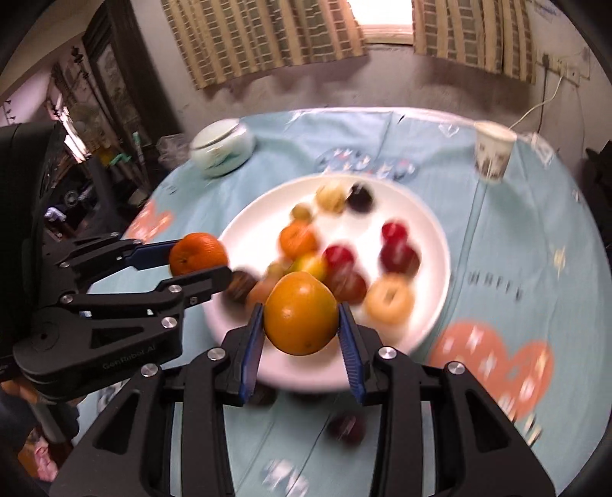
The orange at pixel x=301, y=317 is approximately 3.8 cm in width.
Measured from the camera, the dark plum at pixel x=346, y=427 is 13.9 cm away.
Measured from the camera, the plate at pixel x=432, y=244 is 21.0 cm away.
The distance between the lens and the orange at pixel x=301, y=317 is 10.2 cm.
